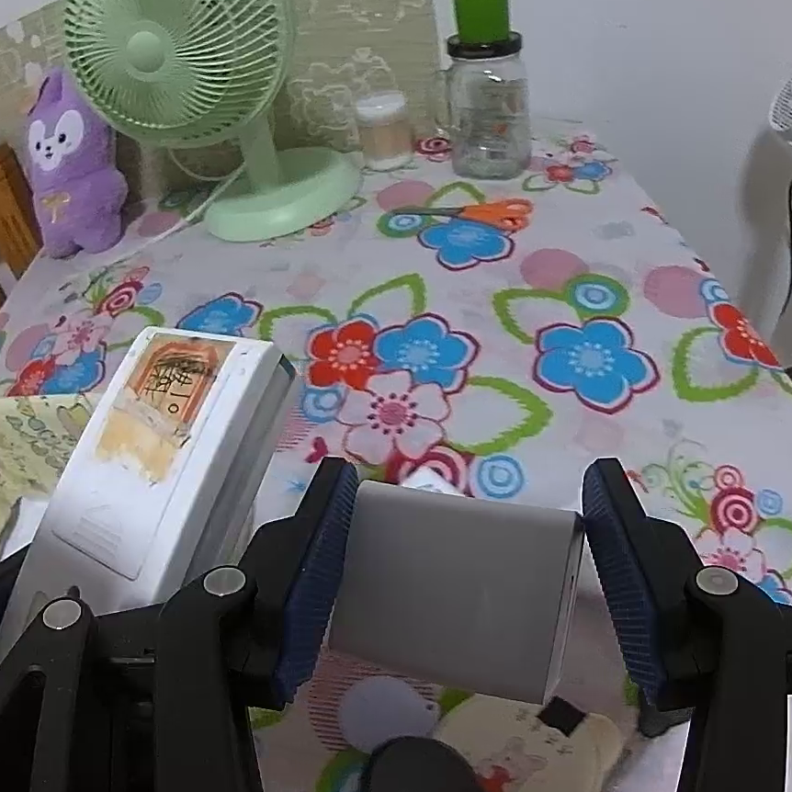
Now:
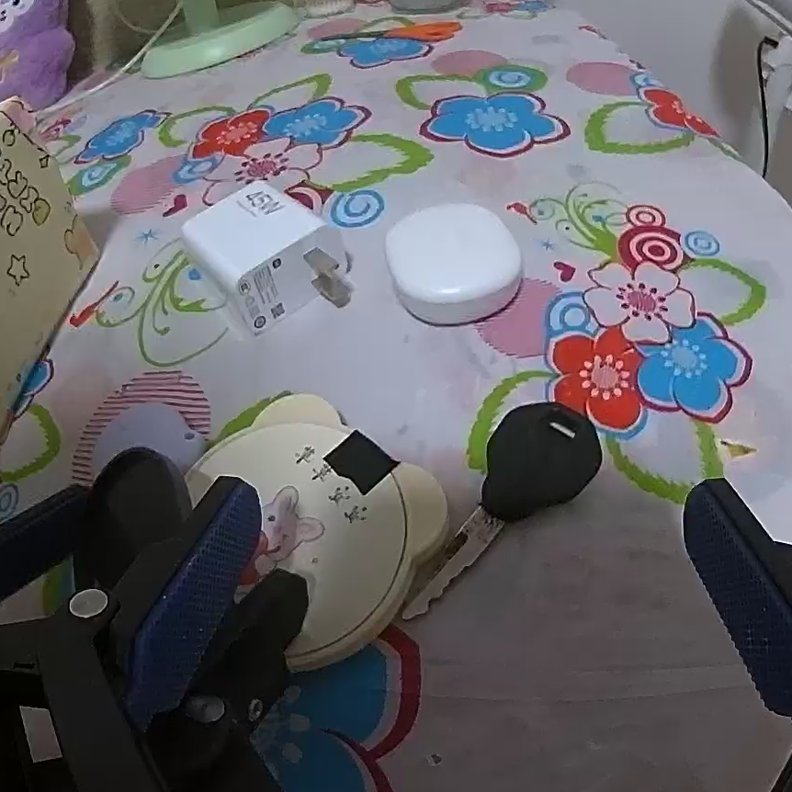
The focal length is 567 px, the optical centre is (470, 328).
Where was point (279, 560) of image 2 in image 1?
[519, 784]
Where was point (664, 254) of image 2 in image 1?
[743, 516]
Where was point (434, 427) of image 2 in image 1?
[599, 680]
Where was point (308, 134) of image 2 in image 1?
[425, 369]
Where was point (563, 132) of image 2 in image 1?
[654, 376]
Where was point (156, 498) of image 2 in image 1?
[444, 772]
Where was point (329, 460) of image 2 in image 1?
[540, 717]
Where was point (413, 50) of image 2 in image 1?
[496, 247]
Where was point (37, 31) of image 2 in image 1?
[87, 173]
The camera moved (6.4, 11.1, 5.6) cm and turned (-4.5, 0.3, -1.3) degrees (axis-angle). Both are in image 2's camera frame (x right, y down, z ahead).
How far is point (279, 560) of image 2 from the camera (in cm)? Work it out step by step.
Match in image 1: (519, 784)
Lens distortion: too large to triangulate
Depth ≈ 13.0 cm
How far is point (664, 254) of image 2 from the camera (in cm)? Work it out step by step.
Match in image 1: (743, 516)
Lens distortion: too large to triangulate
Depth ≈ 21.4 cm
